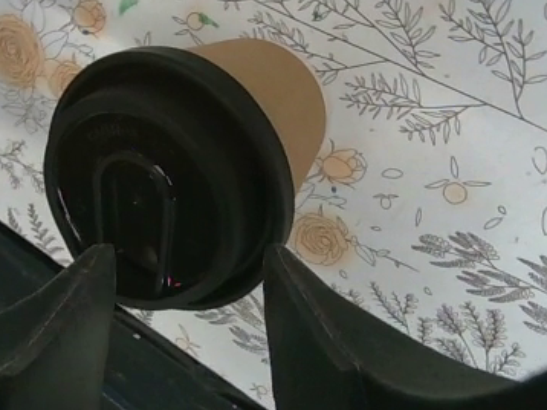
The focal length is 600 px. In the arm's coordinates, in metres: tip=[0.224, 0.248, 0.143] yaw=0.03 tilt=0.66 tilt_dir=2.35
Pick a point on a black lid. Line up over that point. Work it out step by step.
Black lid: pixel (167, 167)
Spot straight below the gripper: (226, 222)
Error right in the picture ≈ -0.020 m
Error up in the picture ≈ 0.013 m
Picture right, in the arm's axes = (cos(yaw), sin(yaw)) = (cos(0.03), sin(0.03)) = (1.000, 0.030)
Picture up, in the arm's axes = (-sin(yaw), cos(yaw)) = (-0.030, 1.000)
Move = error right × picture right + error up × picture up = -0.020 × (1.000, 0.030) + 0.013 × (-0.030, 1.000) = (-0.020, 0.012) m
New position = tip + move = (0.224, 0.248) + (-0.020, 0.012) = (0.204, 0.260) m
Length of the move = √((-0.020)² + 0.012²) = 0.023 m
Lined up to begin with (within 0.02 m)? 0.023 ≥ 0.02, so no
